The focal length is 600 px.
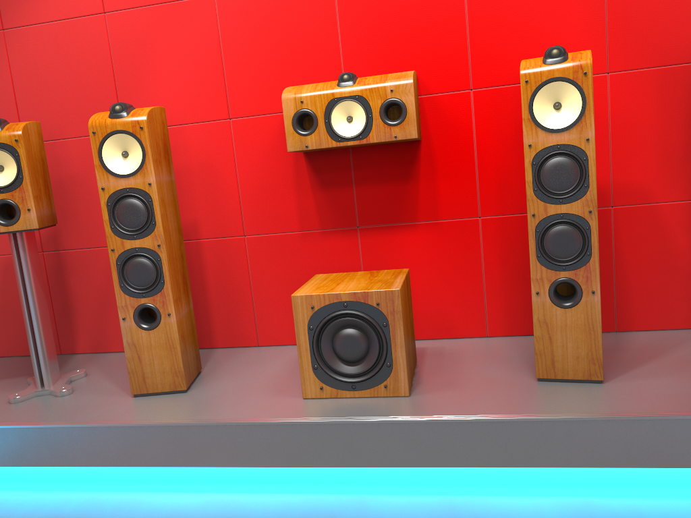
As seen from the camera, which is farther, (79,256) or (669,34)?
(79,256)

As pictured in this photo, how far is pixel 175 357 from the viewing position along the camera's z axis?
2162mm

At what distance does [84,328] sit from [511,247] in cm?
199

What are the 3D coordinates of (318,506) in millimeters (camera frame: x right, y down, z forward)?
(-81, 751, 1816)

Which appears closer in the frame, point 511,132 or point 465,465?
point 465,465

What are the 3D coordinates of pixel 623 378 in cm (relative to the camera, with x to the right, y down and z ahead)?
(89, 38, 192)

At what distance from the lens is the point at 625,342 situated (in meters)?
2.25

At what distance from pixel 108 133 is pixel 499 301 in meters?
1.61

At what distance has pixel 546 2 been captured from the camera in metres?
2.23

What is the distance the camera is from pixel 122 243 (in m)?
2.10

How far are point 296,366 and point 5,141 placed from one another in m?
1.35

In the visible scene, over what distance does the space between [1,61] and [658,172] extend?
2805 mm

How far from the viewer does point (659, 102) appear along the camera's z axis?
221cm

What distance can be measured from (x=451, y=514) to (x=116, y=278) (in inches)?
53.5

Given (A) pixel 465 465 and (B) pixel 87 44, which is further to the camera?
(B) pixel 87 44

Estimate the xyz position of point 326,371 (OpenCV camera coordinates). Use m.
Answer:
(-0.06, 0.37, 1.97)

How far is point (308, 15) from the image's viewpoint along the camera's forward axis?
2395 mm

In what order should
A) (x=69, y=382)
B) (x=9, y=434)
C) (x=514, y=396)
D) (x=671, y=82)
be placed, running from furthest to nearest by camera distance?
(x=69, y=382) > (x=671, y=82) > (x=9, y=434) > (x=514, y=396)

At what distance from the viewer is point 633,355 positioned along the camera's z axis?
6.93 ft

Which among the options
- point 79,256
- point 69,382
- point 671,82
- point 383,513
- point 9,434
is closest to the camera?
point 383,513

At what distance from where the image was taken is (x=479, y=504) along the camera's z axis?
1743 mm

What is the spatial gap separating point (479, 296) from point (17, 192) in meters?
1.81

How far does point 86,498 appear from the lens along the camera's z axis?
200 cm
